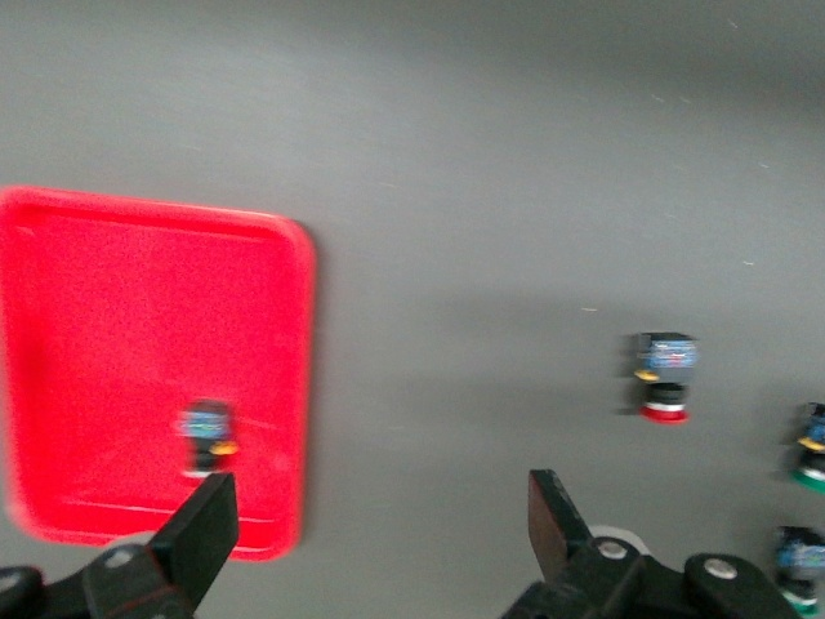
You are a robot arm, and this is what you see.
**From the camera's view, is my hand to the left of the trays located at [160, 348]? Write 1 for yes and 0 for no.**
0

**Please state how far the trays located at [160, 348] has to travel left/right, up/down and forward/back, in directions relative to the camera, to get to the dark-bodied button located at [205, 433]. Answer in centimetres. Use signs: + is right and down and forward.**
4.7, 7.5, -1.2

